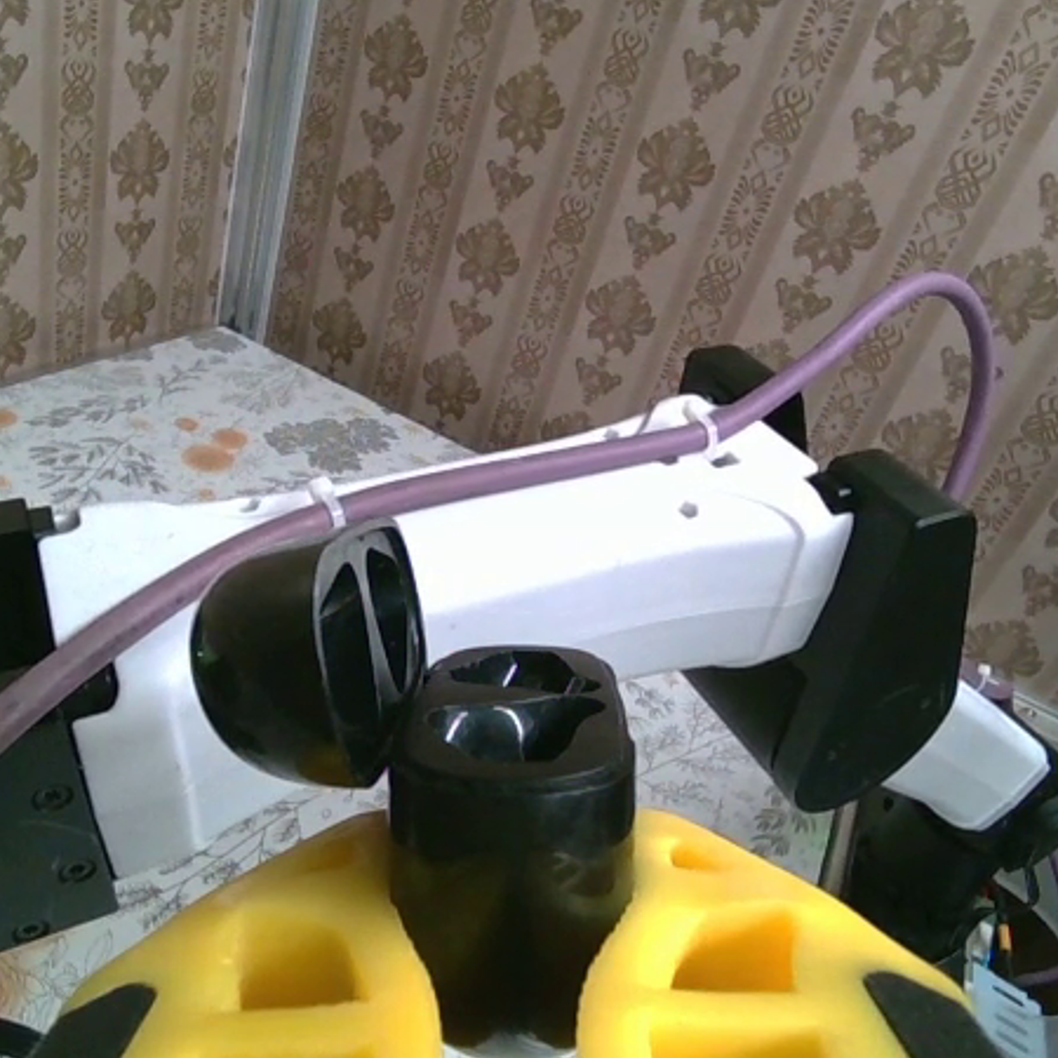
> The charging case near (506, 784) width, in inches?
0.8 inches
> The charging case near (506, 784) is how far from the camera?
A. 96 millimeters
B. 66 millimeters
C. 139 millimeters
B.
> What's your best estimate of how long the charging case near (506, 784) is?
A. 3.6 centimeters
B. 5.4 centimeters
A.
